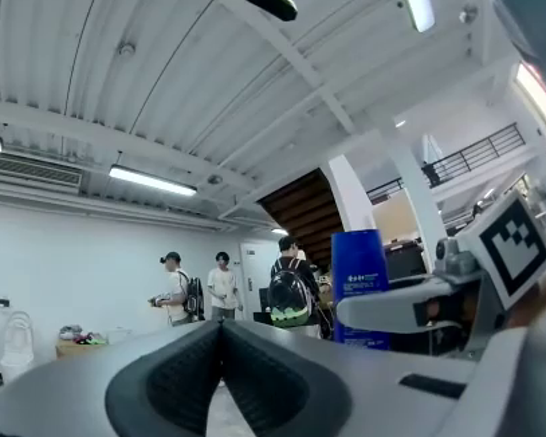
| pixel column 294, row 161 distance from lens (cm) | 278.1 |
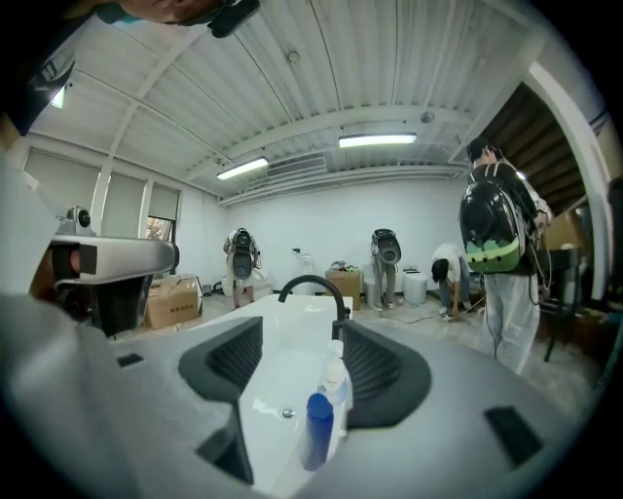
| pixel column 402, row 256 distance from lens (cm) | 261.7 |
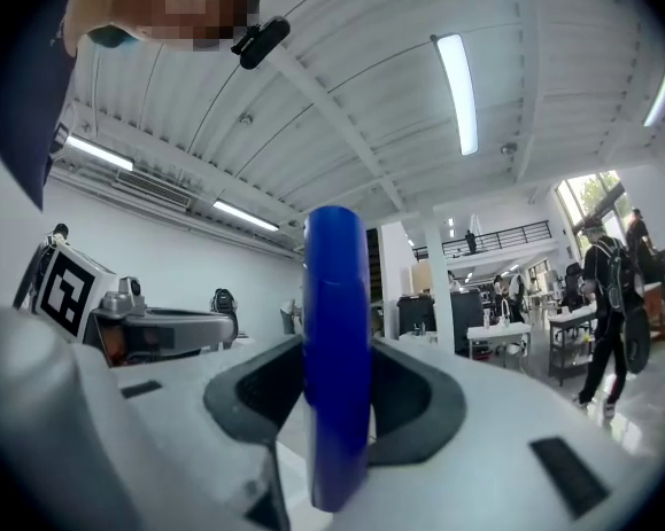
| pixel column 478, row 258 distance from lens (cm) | 539.6 |
